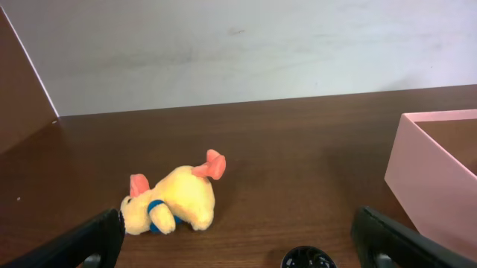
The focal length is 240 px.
Q: In this picture, how far from the camera is the plush animal seen at (175, 205)?
A: approximately 285 millimeters
Q: Hey, is the container seen at (425, 175) within 100 millimeters of your fingertips right now?
A: no
Q: Checking alignment with the plush animal seen at (175, 205): does the arm go left or right?
A: left
